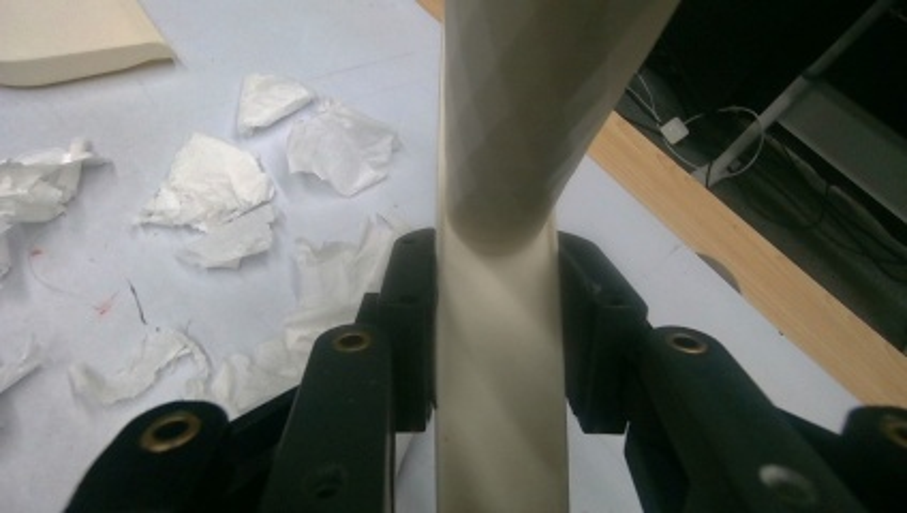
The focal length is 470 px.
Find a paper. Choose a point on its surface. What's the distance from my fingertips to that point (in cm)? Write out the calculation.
Where the fingertips would meet: pixel (489, 283), depth ≈ 11.2 cm
Paper: pixel (341, 144), depth ≈ 28.9 cm
Ahead = object depth − fingertip depth = 28.9 − 11.2 = 17.7 cm
Right of the fingertips ≈ -7.8 cm
Down from the fingertips ≈ -7.6 cm
Distance = √(ahead² + right² + down²) = √(17.7² + (-7.8)² + (-7.6)²) = 20.8 cm
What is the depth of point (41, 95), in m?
0.26
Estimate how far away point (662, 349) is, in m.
0.07
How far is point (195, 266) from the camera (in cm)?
22.4
